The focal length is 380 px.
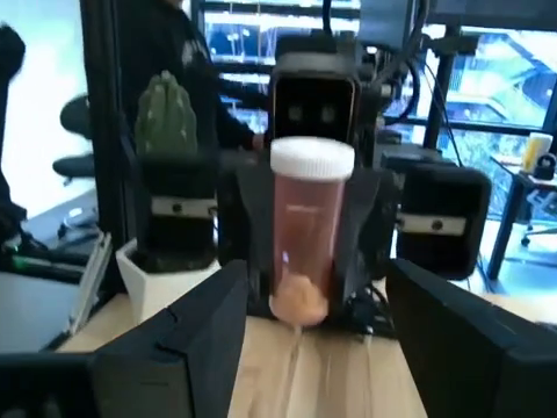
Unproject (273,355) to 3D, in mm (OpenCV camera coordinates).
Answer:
(-7, 205, 525)

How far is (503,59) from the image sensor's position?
302.2 centimetres

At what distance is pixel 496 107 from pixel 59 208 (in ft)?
12.054

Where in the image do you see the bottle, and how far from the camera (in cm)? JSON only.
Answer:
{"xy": [308, 215], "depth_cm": 11.7}

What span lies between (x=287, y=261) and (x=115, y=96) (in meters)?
0.501

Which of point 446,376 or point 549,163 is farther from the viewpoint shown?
point 549,163

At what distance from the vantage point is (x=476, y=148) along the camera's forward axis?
10.614 feet

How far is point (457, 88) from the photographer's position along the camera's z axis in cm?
315.6

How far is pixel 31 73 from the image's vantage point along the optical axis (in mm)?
2585

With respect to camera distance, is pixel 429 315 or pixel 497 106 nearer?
pixel 429 315

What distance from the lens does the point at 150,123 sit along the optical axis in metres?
0.392

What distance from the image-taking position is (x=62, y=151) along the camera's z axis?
9.300ft

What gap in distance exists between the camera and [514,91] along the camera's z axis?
3076 mm

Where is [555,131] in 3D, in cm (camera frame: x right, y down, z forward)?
(229.6, -63.9, 303.7)

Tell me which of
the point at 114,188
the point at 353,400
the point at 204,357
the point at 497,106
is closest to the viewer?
the point at 204,357

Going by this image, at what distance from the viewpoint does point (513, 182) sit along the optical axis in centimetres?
217.2

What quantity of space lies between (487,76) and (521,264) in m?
1.560

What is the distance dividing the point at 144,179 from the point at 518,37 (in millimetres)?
3657
